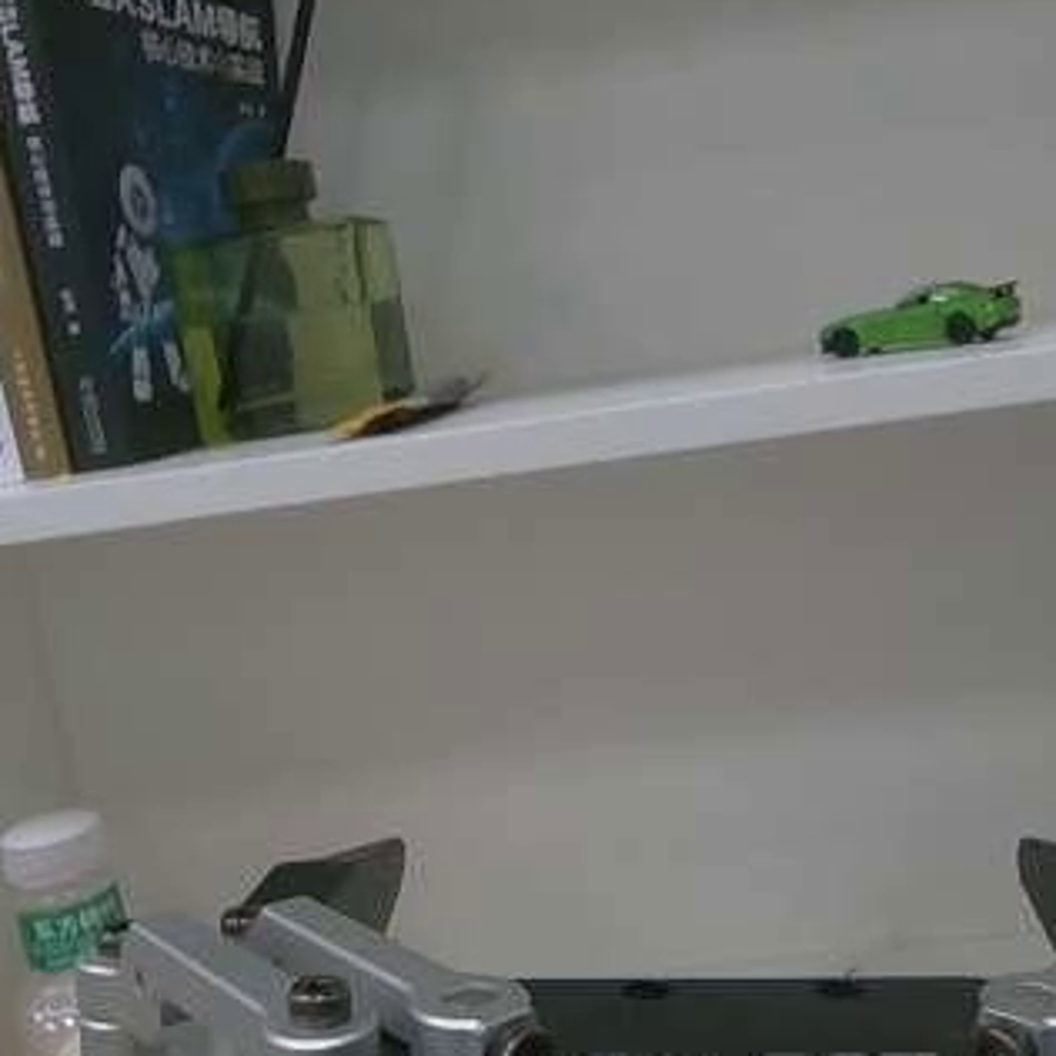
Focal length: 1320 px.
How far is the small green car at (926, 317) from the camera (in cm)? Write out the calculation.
True span: about 8.0 cm
Opposite edges: (821, 332), (1019, 305)
Span in the image = sqrt((1019 - 821)^2 + (332 - 305)^2) = 200 px
Distance = focal length * true span / span in the image = 1320 * 8.0 / 200 = 52.8 cm
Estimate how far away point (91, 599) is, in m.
0.735
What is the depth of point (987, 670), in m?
0.719
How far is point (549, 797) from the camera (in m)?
0.745
